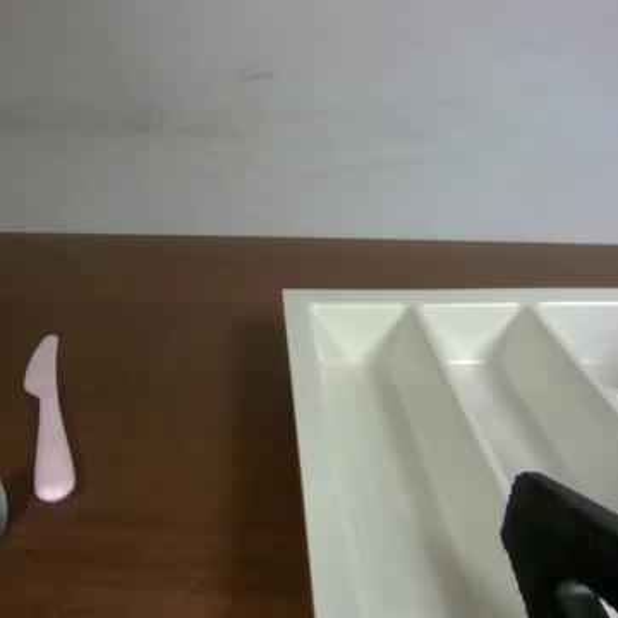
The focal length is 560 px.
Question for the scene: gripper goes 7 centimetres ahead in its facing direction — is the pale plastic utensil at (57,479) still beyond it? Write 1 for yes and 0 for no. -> 1
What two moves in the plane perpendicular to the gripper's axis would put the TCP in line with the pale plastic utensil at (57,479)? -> left: 4.1 inches, down: 5.8 inches
